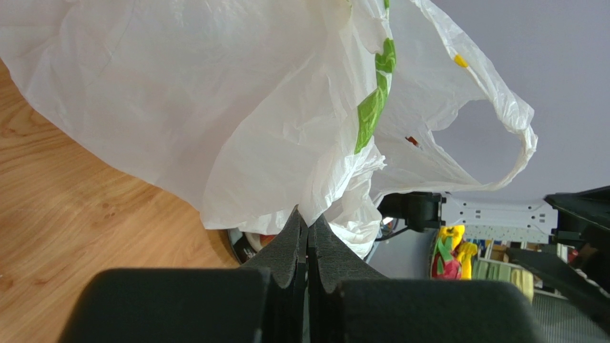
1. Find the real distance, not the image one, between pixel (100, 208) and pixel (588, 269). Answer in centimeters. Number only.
47.7
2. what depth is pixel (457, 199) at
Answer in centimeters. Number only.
60.3
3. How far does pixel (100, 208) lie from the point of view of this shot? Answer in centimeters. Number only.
29.6
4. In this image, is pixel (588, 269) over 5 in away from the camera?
yep
